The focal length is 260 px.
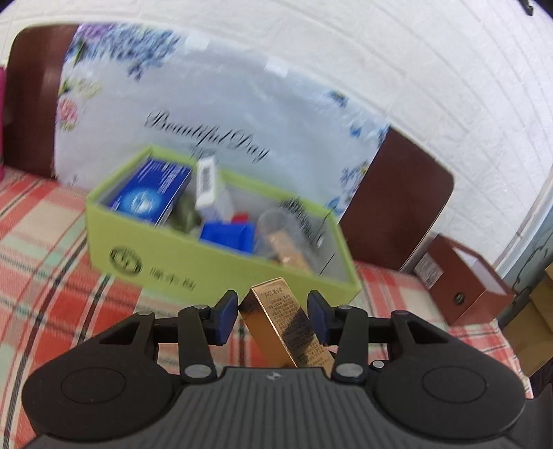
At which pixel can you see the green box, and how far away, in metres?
[221, 272], 0.224 metres

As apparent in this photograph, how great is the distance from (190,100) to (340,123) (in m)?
0.203

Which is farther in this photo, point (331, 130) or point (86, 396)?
point (331, 130)

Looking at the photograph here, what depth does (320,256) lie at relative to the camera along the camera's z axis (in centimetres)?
35.1

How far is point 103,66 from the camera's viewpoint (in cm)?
22.7

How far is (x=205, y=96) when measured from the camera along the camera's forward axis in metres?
0.283

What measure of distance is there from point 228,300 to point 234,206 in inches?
9.67

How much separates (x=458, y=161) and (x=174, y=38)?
1.743ft

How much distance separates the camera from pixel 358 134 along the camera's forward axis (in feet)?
1.106

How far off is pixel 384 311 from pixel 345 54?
394 millimetres

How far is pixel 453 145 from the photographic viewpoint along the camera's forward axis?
380 mm

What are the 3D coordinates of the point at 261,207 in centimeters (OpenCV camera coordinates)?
(-1.6, -3.7, 36.0)

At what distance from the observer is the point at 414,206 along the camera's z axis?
424 mm

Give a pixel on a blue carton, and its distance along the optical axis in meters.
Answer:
[152, 197], 0.231 meters

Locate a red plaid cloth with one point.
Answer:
(41, 241)

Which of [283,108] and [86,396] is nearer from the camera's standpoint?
[86,396]

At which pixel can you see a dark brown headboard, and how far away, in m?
[408,208], 0.423 m

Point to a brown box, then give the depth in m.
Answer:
(463,276), 0.402 m

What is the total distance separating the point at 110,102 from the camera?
10.20 inches

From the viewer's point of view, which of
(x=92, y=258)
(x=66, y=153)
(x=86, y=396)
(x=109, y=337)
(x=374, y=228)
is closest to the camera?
(x=86, y=396)

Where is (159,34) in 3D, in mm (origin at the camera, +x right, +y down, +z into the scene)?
(-142, -250, 225)

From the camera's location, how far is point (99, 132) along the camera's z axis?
280mm

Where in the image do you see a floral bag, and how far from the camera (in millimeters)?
(215, 114), 299 millimeters
